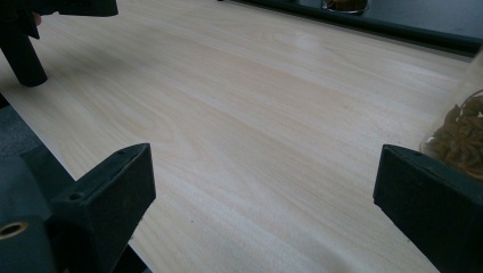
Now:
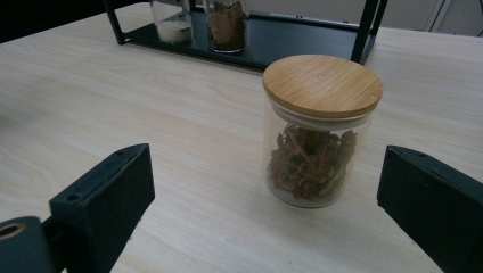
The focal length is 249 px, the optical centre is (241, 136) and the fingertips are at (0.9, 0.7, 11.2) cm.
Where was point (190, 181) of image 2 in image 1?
[326, 149]
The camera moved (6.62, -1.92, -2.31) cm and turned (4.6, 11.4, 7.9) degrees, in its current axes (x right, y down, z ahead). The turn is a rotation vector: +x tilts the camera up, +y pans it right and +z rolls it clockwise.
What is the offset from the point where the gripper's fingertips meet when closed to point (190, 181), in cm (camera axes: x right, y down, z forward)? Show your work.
Same point in image 1: (326, 149)
Lens distortion: small
Corrected for the turn = (326, 149) rotated by (-4.6, -11.4, -7.9) degrees = (276, 160)
Parallax in x = 276 − 190 = 86 px
Pixels from centre = 276 − 241 = 35 px
Depth = (focal length × move right − pixels from centre × move ahead) ÷ parallax = (249 × 6.62 − 35 × (-2.31)) ÷ 86 = (1648.38 − (-80.85)) ÷ 86 = 1729.23 ÷ 86 = 20.1 cm
Right of the camera = (x − centre x) × depth ÷ focal length = (190 − 241) × 20.1 ÷ 249 = -4.1 cm
Down from the camera = (y − centre y) × depth ÷ focal length = (181 − 136) × 20.1 ÷ 249 = 3.6 cm
From the fingertips = (right, down, depth) − fingertips = (-4.1, 3.6, 20.1) − (0.9, 0.7, 11.2) = (-5.0, 2.9, 8.9) cm
Would closing now pinch that exact spot? no
